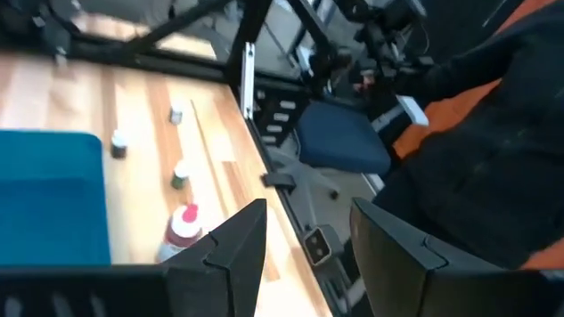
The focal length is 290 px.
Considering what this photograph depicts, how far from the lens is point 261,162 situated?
536mm

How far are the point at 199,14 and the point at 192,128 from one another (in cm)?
20.7

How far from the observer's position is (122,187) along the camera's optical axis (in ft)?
1.249

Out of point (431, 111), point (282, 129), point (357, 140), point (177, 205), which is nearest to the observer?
point (177, 205)

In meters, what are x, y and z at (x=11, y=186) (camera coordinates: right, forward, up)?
(-0.304, 0.323, -0.031)

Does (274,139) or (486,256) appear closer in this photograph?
(486,256)

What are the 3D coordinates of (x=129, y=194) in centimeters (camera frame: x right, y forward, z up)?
(-20.0, 37.8, -4.7)

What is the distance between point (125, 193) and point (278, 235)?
0.221 meters

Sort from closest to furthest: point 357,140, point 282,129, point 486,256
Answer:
1. point 486,256
2. point 282,129
3. point 357,140

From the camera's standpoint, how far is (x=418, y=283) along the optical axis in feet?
0.197

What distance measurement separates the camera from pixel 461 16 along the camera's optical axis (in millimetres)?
1595

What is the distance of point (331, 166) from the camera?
1.324 m

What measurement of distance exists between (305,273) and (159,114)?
1.183 ft

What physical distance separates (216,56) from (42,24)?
13.09 inches

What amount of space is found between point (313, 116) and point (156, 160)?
3.507ft

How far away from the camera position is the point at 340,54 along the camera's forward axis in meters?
0.721

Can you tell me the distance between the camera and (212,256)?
6.3 centimetres

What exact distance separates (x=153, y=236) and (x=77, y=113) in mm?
234

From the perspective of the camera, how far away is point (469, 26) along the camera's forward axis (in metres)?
1.578

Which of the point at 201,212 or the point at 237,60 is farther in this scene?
the point at 237,60

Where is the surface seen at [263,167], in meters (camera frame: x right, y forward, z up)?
(-0.034, 0.529, -0.017)

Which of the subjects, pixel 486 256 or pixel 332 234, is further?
pixel 486 256

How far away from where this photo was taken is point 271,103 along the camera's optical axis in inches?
29.92
